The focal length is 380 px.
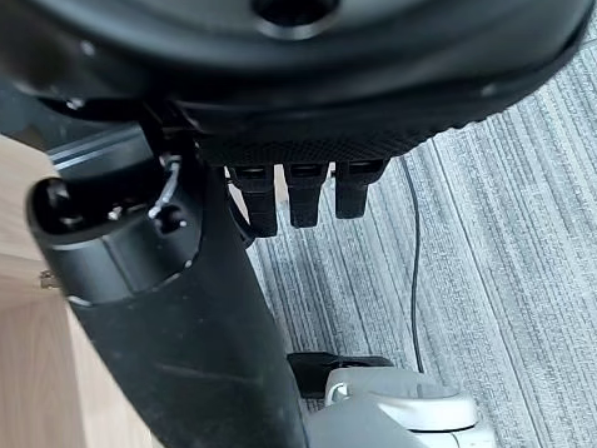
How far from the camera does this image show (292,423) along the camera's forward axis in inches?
3.76

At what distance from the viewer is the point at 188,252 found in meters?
0.06

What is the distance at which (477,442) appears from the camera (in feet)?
0.87

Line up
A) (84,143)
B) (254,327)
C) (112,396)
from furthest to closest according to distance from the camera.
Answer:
1. (112,396)
2. (254,327)
3. (84,143)

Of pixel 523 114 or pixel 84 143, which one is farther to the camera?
pixel 523 114

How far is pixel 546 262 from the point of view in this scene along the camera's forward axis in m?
0.57

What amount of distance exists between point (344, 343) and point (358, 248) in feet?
0.51

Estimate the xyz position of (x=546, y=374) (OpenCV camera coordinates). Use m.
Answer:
(0.345, 0.213, 0.543)

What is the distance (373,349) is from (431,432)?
12.79 inches

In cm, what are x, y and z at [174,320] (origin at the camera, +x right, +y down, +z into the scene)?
(-2.3, 1.8, 6.7)

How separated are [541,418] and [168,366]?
0.64 m

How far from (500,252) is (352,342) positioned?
10.06 inches

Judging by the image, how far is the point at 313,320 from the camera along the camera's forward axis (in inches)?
23.85

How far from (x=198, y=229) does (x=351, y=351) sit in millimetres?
568

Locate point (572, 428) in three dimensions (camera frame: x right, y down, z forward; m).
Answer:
(0.373, 0.281, 0.523)

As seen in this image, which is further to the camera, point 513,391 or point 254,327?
point 513,391

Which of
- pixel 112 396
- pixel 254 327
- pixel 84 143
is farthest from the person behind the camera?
pixel 112 396

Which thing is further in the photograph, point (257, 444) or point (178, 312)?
point (257, 444)

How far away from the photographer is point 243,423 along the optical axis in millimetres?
84

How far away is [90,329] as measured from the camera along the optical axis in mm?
65

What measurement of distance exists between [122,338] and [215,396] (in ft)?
0.08

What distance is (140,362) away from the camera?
0.07 metres

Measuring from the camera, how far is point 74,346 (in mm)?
543
